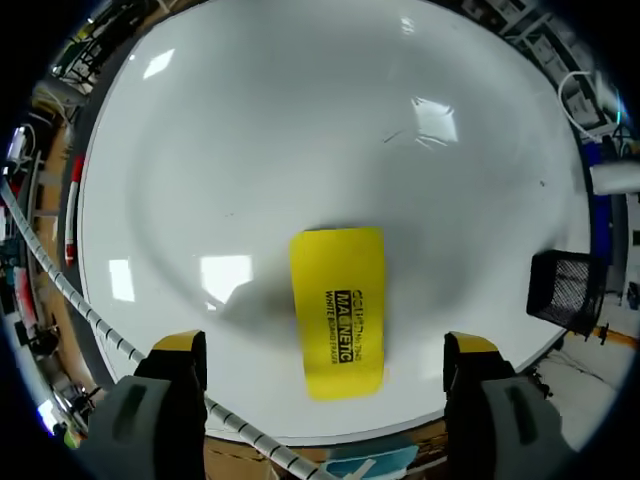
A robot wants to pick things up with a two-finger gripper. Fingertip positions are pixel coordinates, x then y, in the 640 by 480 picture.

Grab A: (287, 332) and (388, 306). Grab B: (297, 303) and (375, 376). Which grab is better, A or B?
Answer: A

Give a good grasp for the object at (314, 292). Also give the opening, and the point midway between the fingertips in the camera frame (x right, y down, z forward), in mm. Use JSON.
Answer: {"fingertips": [[283, 320], [391, 309]], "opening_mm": 70, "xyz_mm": [8, 45, 128]}

